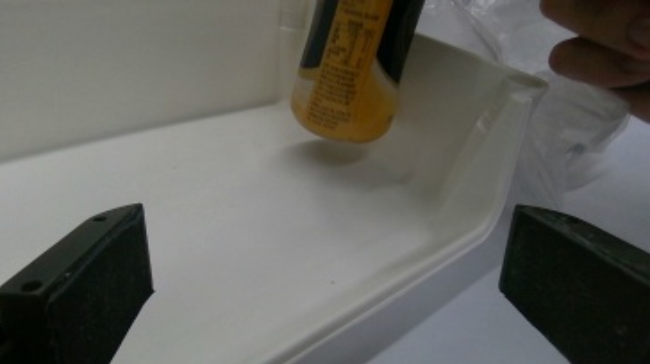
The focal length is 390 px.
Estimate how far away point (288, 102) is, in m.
0.308
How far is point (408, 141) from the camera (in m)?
0.238
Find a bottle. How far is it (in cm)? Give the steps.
Position in the image: (345, 99)
Edges: (303, 51), (398, 75)
Span in pixels = √((398 - 303)² + (75 - 51)²) = 98 px
Real span ≈ 5.2 cm
Distance = focal length × real span / span in pixels = 390 × 5.2 / 98 = 20.7 cm
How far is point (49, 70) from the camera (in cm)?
21.3
